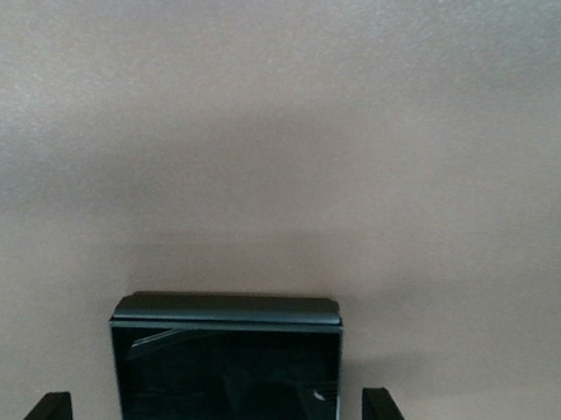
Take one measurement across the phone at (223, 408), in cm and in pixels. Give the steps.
True span ≈ 6.8 cm
Endpoints: (121, 405), (338, 412)
Span in pixels = √((338 - 121)² + (412 - 405)²) = 217 px
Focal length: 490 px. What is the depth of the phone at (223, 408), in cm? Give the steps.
Depth = focal length · true span / span in pixels = 490 · 6.8 / 217 = 15.4 cm
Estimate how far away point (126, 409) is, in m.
0.156
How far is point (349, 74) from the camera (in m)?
0.139
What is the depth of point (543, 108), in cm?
13.7
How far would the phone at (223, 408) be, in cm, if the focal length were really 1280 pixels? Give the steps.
Depth = focal length · true span / span in pixels = 1280 · 6.8 / 217 = 40.1 cm
